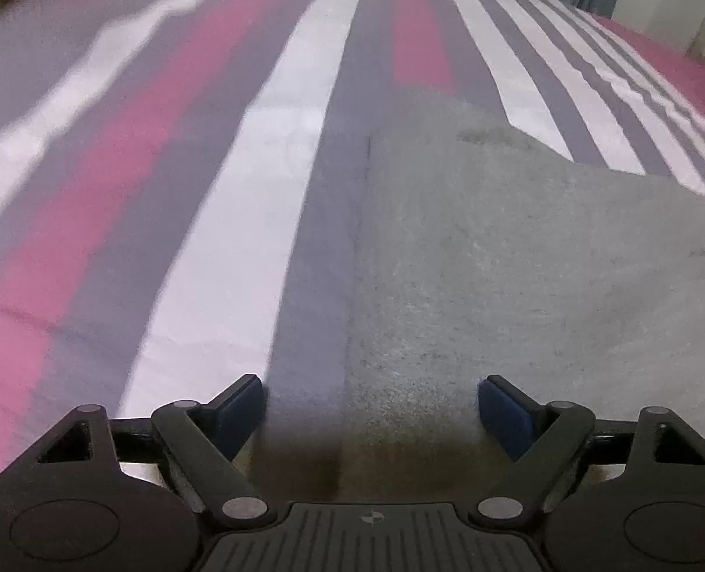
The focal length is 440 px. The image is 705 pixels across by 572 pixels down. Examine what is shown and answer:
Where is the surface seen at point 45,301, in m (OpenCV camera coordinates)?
(-0.142, 0.008, 0.163)

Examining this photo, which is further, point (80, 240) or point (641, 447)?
point (80, 240)

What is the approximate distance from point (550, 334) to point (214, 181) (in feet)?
0.629

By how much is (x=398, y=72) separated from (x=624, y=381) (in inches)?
12.19

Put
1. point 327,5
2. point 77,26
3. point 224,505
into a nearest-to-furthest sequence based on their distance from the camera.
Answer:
point 224,505
point 77,26
point 327,5

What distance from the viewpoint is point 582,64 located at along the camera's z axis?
0.512m

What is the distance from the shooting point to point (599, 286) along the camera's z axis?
18.9 cm

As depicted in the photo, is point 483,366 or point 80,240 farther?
point 80,240

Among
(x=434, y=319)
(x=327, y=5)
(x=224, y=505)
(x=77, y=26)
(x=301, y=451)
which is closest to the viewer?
(x=224, y=505)

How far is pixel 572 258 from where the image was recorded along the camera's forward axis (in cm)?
19.5

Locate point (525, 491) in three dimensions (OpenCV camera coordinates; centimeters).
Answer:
(2.9, 3.6, 6.4)

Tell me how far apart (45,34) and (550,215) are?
1.768 ft

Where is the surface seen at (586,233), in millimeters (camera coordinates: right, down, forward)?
(121, -27, 201)

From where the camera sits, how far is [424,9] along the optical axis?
512mm

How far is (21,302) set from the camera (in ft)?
0.527

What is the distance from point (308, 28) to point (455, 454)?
1.387ft

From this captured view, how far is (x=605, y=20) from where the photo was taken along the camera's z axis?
2.997 ft

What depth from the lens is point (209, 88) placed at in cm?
29.4

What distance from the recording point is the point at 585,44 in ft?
1.996

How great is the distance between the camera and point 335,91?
1.023ft

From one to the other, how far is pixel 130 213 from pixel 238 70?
17.8 centimetres

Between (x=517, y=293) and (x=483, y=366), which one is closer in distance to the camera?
(x=483, y=366)

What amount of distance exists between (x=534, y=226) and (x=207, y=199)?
16.9cm
